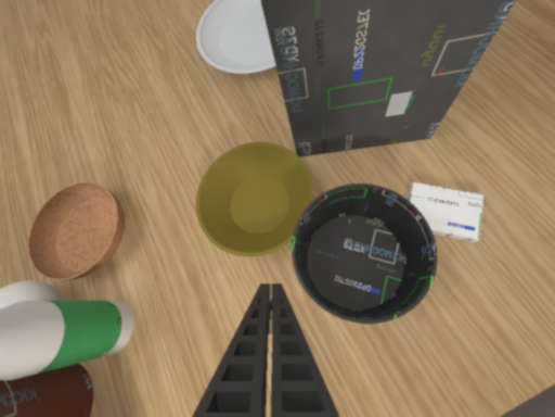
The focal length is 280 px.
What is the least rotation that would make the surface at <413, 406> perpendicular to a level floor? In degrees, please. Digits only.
90

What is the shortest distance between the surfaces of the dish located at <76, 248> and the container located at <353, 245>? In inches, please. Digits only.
6.6

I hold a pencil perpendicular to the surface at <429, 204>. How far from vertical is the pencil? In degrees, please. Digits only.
0

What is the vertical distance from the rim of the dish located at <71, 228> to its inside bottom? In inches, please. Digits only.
0.8

